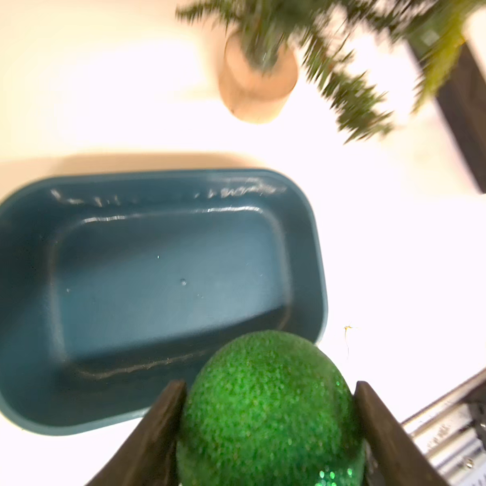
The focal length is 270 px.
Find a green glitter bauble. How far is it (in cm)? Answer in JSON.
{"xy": [269, 429], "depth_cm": 6.5}
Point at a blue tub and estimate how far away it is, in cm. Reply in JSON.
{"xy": [131, 269], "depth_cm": 25.5}
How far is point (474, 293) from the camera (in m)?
0.376
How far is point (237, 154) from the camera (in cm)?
30.0
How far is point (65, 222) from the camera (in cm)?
23.8
